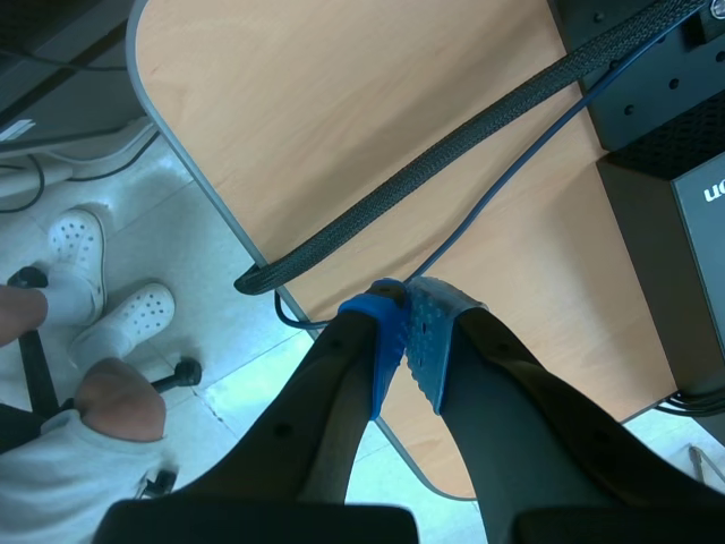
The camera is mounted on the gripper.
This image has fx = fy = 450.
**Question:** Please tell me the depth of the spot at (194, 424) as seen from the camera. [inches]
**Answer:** 48.2 in

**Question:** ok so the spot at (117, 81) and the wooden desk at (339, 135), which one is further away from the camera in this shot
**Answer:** the spot at (117, 81)

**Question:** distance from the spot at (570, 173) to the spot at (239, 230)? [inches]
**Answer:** 9.1 in

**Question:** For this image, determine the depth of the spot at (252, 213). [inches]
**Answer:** 11.9 in

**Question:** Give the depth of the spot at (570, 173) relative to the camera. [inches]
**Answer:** 12.0 in

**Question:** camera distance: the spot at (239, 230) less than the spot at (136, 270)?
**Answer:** yes

